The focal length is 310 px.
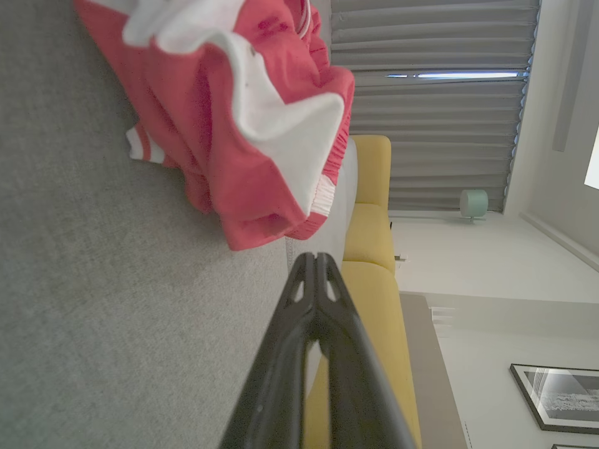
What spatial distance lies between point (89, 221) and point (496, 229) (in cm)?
361.5

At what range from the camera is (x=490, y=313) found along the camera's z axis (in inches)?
75.85

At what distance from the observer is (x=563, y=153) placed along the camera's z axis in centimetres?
286.2

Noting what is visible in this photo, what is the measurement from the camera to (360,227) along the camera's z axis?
2263mm

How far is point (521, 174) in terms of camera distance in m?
3.324

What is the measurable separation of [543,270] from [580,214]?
2.905ft

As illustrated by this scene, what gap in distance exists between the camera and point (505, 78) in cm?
309.0

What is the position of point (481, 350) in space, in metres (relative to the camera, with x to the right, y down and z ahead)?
(1.152, 0.797, 1.827)

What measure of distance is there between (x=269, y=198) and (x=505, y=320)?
2.360 m

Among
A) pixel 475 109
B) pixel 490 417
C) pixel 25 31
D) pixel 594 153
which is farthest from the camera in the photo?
pixel 475 109

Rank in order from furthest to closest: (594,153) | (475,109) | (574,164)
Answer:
(475,109) → (574,164) → (594,153)

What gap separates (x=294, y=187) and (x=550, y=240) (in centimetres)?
355.6

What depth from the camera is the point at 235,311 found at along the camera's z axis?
0.785ft

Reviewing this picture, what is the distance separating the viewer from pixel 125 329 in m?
0.137

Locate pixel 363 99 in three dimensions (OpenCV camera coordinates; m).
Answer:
(0.715, -1.395, 3.420)

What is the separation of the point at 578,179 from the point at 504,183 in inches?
33.22

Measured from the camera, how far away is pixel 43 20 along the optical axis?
0.336ft

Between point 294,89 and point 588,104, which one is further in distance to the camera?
point 588,104

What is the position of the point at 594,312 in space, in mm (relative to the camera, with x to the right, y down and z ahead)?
(1889, 559, 1782)

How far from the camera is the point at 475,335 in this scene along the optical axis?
6.435ft

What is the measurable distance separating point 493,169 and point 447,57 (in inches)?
52.63

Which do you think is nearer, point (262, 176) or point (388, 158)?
point (262, 176)

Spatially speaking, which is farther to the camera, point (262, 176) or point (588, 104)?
point (588, 104)
